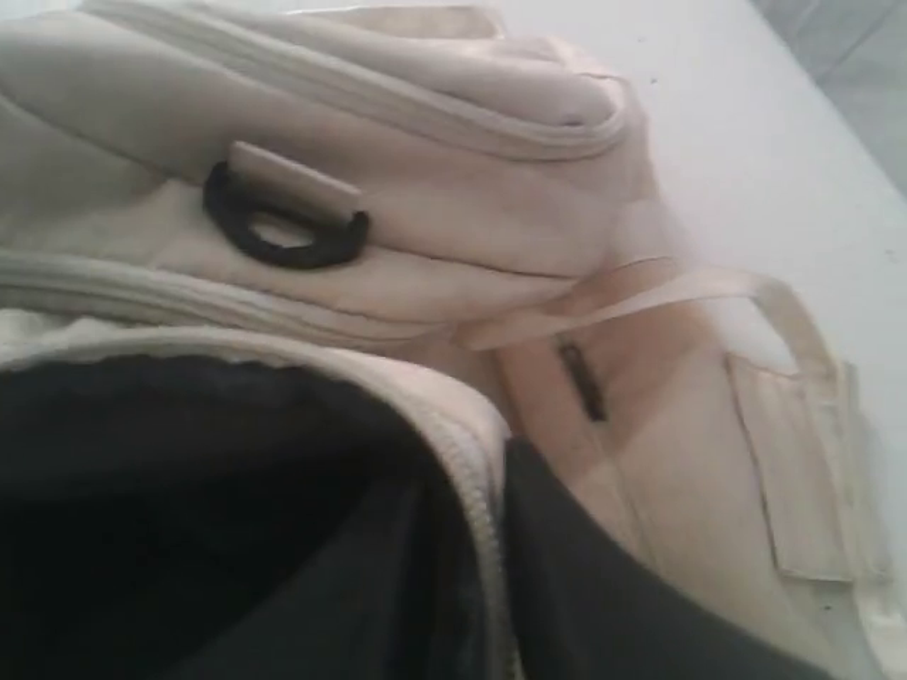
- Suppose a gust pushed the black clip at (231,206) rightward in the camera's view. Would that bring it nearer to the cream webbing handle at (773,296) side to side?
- Yes
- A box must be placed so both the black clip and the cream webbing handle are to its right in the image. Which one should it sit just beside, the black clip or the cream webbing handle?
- The black clip
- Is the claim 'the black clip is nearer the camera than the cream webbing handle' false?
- No
